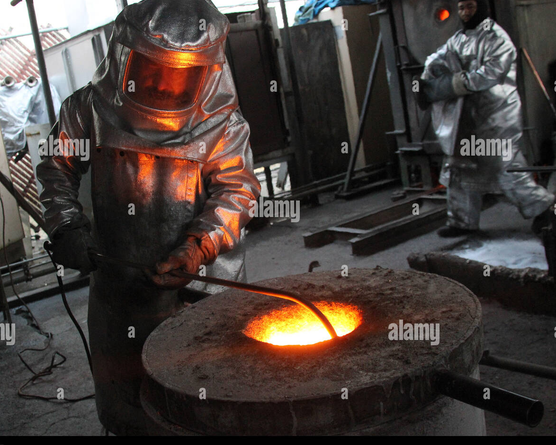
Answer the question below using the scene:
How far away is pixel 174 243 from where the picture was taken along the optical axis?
2.18m

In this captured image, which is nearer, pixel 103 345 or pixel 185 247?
pixel 185 247

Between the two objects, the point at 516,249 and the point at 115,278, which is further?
the point at 516,249

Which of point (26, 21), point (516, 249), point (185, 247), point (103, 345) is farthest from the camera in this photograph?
point (26, 21)

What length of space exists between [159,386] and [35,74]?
351 inches

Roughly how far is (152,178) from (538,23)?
4.86 meters

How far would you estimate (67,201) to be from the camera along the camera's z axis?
2.22m

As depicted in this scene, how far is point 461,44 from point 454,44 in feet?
0.26

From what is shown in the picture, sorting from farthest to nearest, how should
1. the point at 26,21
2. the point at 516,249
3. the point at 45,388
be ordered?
the point at 26,21 → the point at 516,249 → the point at 45,388

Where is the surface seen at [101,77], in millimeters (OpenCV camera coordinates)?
(-659, -540, 2151)

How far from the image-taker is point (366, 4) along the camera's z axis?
8011 mm

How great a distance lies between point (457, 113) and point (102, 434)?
366cm

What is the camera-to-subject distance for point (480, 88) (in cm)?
450

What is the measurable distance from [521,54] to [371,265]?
255cm

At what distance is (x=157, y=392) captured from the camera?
4.85 ft

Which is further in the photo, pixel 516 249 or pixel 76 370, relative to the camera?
pixel 516 249

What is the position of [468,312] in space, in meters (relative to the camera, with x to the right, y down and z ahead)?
(0.52, 0.25, 1.59)

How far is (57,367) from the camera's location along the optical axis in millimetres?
3697

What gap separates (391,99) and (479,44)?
2.05 m

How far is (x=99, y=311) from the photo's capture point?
2.26 meters

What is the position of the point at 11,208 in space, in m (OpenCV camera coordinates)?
(-2.78, -0.14, 5.98)

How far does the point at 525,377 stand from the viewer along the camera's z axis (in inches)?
109

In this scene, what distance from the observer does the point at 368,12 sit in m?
8.06
